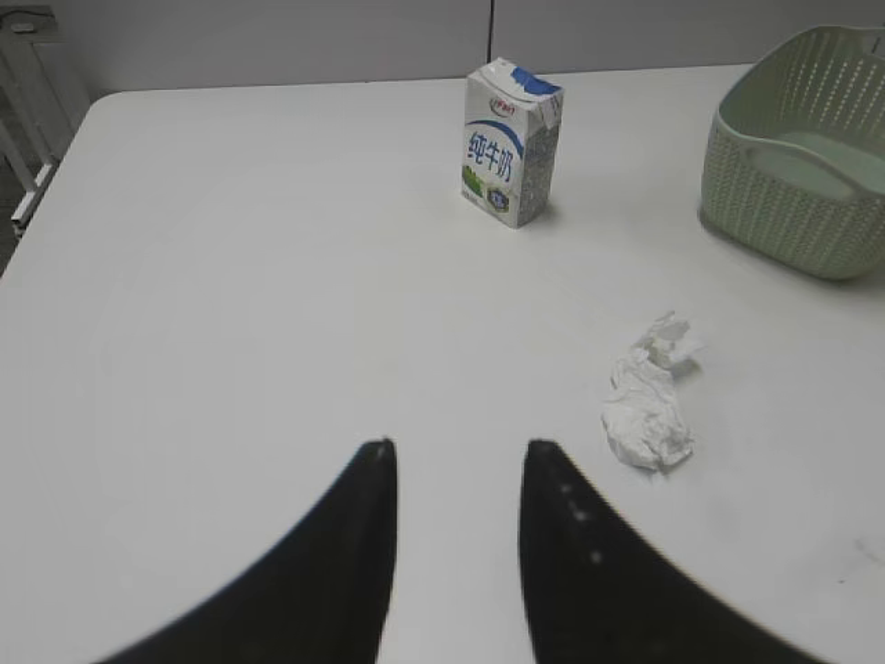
fingertips to the basket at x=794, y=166 along approach axis: 34.4cm.
wrist-cam fingertip alignment to the basket: Right by 21.9cm; up by 0.5cm.
